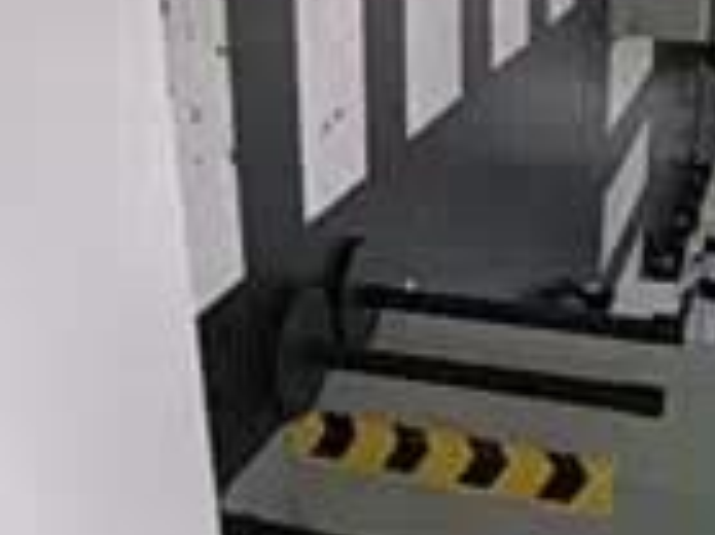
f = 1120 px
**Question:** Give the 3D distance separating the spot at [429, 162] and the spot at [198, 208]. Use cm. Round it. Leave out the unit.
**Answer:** 147

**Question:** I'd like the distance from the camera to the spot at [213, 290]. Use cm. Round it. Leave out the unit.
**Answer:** 235

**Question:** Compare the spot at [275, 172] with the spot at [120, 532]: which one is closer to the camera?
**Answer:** spot at [120, 532]

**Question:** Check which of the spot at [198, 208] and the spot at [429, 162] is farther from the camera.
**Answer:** spot at [429, 162]

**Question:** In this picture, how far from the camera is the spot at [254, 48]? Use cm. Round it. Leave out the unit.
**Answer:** 238

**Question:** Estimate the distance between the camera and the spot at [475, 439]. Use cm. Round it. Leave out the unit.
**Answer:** 265

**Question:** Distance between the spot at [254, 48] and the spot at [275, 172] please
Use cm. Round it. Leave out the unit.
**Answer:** 30

